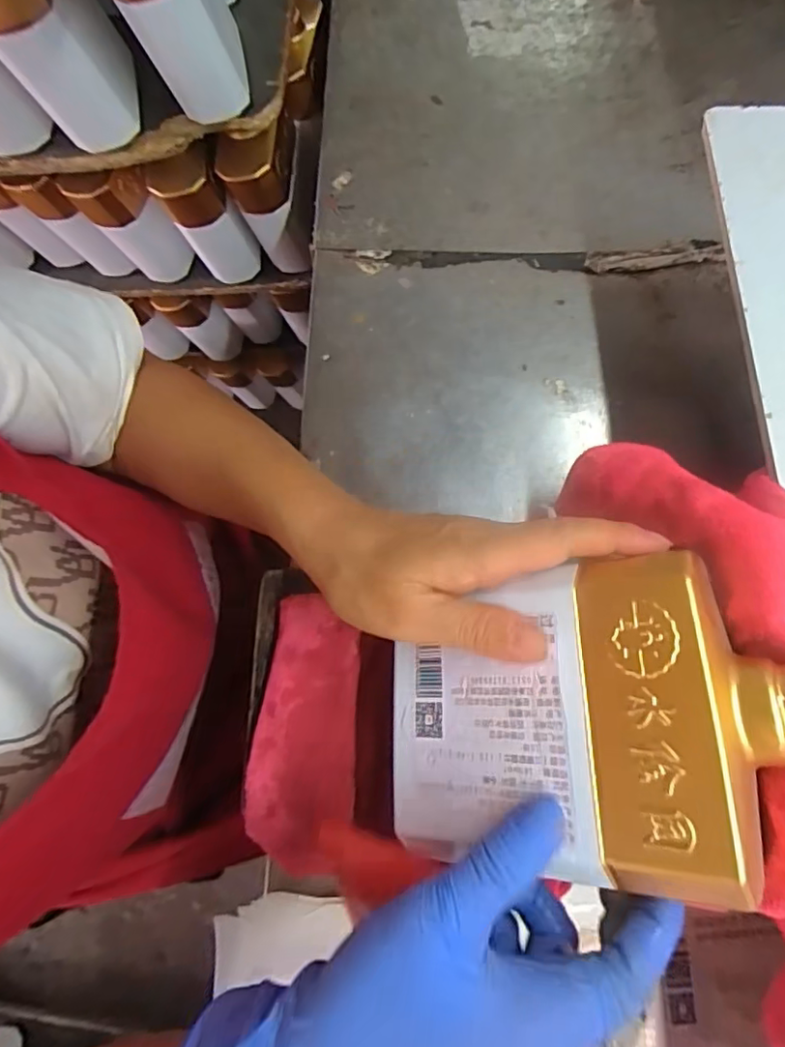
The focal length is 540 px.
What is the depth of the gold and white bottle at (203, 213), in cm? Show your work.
Endpoints: (171, 157), (243, 283)
Actual size: about 14.6 cm
Size in pixels = sqrt((243 - 171)^2 + (283 - 157)^2) = 145 px
Depth = focal length * actual size / size in pixels = 540 * 14.6 / 145 = 54.4 cm
